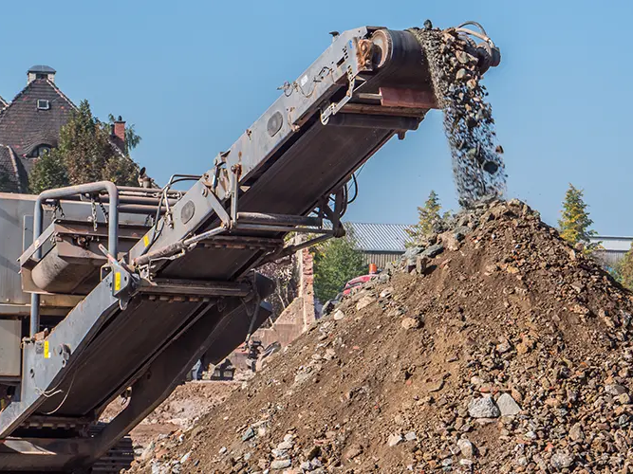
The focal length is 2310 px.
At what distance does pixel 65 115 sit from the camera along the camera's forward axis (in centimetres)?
7905

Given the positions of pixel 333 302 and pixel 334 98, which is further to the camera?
pixel 333 302

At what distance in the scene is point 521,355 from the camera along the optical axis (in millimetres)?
17070

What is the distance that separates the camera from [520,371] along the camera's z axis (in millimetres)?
16789

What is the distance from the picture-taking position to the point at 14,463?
20.7m

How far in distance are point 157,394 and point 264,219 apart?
164 inches

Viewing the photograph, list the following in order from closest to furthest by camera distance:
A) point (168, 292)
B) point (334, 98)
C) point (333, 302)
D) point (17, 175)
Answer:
point (334, 98) → point (168, 292) → point (333, 302) → point (17, 175)

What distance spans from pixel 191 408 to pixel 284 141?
1013 inches

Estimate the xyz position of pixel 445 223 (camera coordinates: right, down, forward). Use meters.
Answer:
(1.17, -0.12, 20.90)

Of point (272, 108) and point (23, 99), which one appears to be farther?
point (23, 99)

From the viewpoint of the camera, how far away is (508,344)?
1726 cm

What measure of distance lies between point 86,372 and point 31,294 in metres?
0.81

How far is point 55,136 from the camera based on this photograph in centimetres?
7786

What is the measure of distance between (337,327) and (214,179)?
12.4 ft

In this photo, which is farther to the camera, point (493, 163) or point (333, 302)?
point (333, 302)

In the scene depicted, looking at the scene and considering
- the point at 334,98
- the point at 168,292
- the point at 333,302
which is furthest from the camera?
the point at 333,302

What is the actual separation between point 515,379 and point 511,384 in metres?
0.10

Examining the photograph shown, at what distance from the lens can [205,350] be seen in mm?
20349

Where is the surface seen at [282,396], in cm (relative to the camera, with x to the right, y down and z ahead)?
(-28, 131, 1894)

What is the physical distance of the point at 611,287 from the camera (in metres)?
19.3

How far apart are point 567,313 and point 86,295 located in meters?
4.51

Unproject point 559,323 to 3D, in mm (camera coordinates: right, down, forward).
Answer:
(1852, 662, 17631)

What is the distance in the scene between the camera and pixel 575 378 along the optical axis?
16584 millimetres
